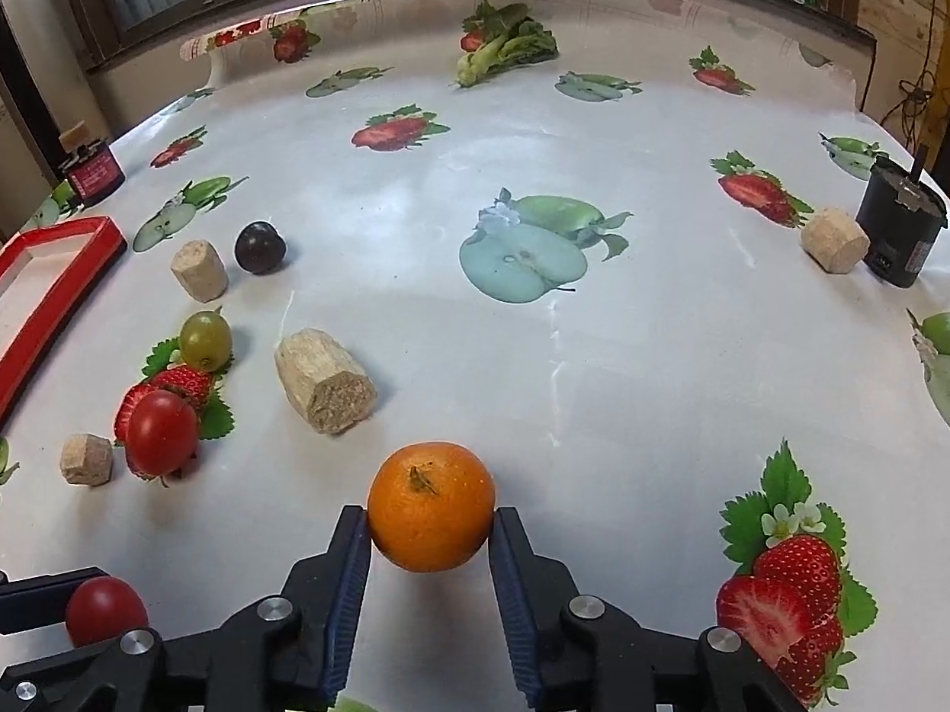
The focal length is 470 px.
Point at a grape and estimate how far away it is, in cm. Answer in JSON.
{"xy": [204, 333], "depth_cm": 18.8}
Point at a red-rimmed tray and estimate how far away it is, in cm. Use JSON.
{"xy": [56, 244], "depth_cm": 31.4}
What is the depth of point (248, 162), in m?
0.330
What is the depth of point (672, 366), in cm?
16.8
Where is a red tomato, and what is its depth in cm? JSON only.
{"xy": [102, 608], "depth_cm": 11.5}
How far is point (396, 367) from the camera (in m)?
0.187
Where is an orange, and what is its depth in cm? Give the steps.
Position in the image: (433, 492)
Edge pixels: (431, 442), (431, 571)
Size in pixels = 571 - 442 = 129 px
True size ≈ 3.3 cm
Distance = focal length × true size / size in pixels = 470 × 3.3 / 129 = 12.0 cm
